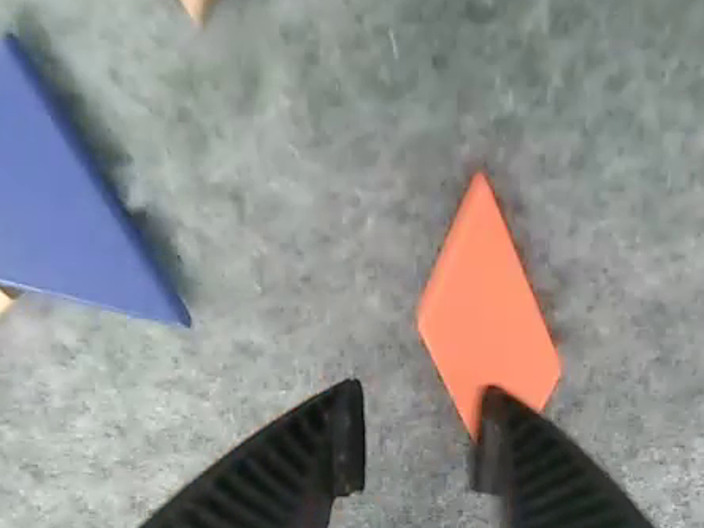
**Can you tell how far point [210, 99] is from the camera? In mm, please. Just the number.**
145

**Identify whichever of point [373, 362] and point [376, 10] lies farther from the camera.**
point [373, 362]

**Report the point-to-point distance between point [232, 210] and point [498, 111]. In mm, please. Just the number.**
59

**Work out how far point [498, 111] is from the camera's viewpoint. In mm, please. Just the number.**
139

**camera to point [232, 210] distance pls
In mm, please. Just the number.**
155

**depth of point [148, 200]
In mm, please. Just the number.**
156

